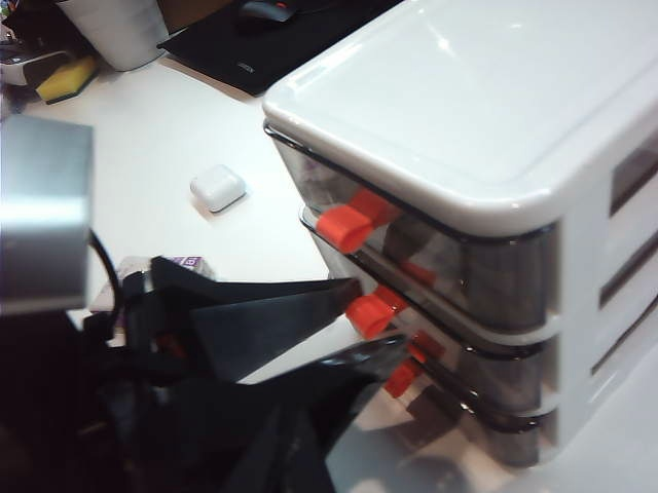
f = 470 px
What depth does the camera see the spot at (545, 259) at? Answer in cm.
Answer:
It's about 12.0 cm away.
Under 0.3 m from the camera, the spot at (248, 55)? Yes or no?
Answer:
no
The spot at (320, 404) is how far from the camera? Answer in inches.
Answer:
5.8 in from the camera.
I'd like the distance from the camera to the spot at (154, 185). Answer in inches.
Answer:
The camera is 20.1 in from the spot at (154, 185).
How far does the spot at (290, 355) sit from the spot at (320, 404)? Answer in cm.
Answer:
Straight line: 15.4 cm.
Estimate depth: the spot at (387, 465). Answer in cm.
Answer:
Around 23.2 cm.
